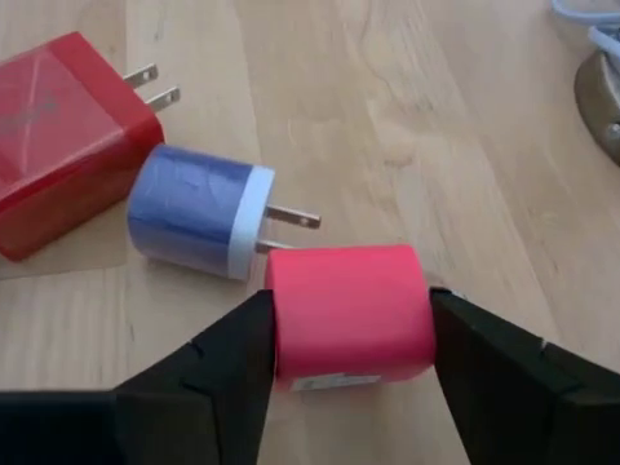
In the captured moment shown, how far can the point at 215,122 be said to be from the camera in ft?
0.514

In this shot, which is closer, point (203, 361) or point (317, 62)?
point (203, 361)

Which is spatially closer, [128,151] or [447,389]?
[447,389]

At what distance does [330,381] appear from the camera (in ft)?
0.343

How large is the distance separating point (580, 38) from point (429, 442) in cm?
22.8

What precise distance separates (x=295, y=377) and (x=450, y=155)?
0.378ft

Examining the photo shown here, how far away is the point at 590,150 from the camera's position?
0.188 metres

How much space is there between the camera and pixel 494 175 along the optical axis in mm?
170

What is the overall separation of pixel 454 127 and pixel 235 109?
0.302ft

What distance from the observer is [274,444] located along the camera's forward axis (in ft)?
0.368

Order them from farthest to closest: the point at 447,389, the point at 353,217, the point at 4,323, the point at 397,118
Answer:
the point at 397,118
the point at 353,217
the point at 4,323
the point at 447,389

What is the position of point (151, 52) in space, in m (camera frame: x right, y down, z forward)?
(-0.063, -0.072, 0.167)

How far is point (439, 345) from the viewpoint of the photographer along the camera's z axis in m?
0.096

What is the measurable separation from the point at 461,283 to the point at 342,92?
0.091 m

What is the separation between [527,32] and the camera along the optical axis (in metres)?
0.220

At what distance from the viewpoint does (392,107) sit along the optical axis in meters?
0.177

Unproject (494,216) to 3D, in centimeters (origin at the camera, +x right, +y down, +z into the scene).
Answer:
(7.1, -0.6, 16.1)

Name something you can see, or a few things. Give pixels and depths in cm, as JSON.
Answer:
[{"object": "pink block", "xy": [350, 314], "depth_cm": 9.9}, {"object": "red charger", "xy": [25, 136], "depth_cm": 11.1}, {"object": "blue-and-white plug", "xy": [199, 212], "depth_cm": 10.9}]
